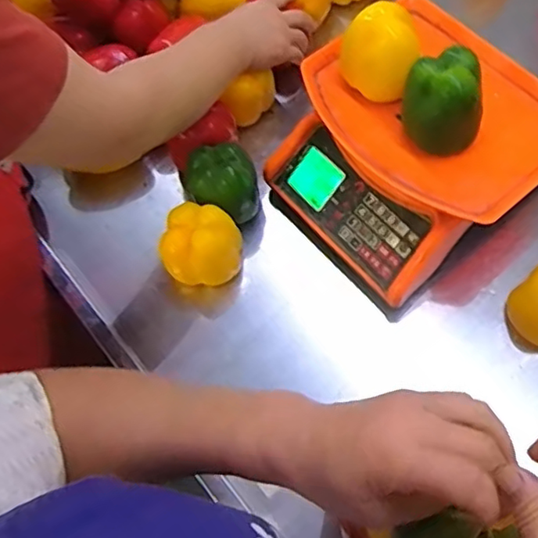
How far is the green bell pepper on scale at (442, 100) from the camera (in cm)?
59.6
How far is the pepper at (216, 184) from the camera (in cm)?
69.3
